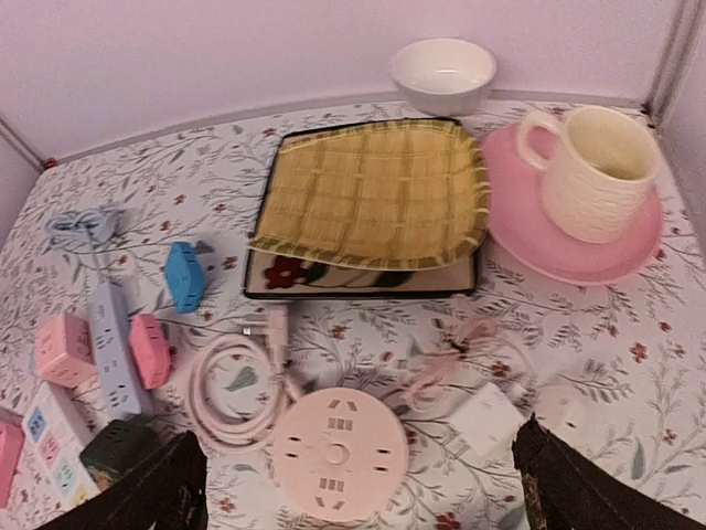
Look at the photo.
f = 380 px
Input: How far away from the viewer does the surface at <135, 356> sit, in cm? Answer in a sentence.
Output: The camera is separated from the surface at <135, 356> by 32.6 cm.
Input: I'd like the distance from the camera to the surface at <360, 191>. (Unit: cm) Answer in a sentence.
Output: The z-distance from the camera to the surface at <360, 191> is 36.0 cm.
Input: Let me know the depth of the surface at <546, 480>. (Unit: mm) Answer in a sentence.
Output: The camera is separated from the surface at <546, 480> by 78 mm.
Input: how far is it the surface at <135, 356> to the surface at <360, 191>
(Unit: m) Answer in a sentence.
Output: The surface at <135, 356> and the surface at <360, 191> sit about 0.280 m from each other.
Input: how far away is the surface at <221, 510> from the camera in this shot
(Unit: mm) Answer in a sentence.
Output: Relative to the camera, the surface at <221, 510> sits at a depth of 259 mm.
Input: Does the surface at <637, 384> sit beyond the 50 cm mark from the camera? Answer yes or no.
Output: No.
